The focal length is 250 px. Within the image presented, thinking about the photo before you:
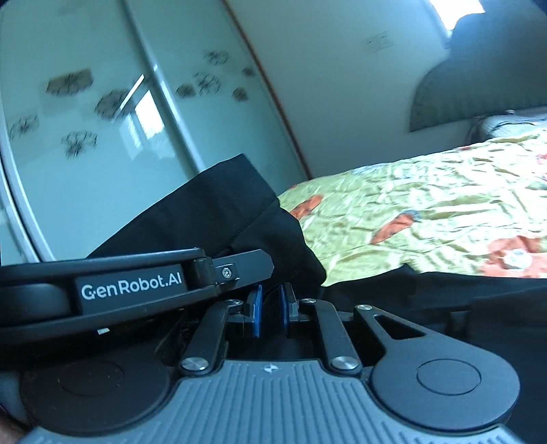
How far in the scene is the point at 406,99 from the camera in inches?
43.64

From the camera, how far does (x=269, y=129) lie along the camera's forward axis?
4.759 ft

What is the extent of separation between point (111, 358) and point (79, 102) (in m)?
1.05

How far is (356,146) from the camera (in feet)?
4.67

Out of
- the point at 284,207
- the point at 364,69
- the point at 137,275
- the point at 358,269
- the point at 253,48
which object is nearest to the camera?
the point at 137,275

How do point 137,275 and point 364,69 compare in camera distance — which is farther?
point 364,69

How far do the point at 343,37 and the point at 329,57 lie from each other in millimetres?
161

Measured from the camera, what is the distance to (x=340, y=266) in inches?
13.17

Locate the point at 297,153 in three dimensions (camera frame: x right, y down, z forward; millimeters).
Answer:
(174, -495, 1631)

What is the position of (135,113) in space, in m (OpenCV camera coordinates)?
(-0.557, -0.472, 0.861)

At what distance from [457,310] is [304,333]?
6.43 inches

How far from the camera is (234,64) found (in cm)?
128.0

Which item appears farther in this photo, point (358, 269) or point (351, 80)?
point (351, 80)

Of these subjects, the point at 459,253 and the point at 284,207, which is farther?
the point at 284,207

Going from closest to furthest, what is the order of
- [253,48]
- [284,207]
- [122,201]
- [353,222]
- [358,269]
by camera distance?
[358,269]
[353,222]
[284,207]
[122,201]
[253,48]

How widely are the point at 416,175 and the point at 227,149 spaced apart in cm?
91.1

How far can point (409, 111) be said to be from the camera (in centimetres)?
113.4

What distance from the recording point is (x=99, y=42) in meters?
0.69

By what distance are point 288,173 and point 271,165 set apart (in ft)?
0.52

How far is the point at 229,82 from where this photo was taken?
4.057 feet

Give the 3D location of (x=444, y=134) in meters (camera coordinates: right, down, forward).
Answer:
(0.923, -0.502, 1.070)

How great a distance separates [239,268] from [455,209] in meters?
0.37

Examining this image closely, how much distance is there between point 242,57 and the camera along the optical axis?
133.9 centimetres
